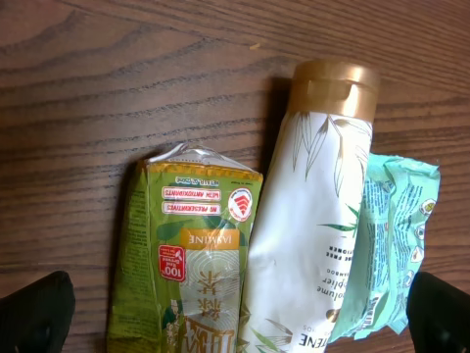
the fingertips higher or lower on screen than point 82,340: higher
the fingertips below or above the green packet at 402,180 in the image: below
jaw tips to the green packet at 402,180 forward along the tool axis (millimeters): 113
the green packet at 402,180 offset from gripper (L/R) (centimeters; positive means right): 10.9
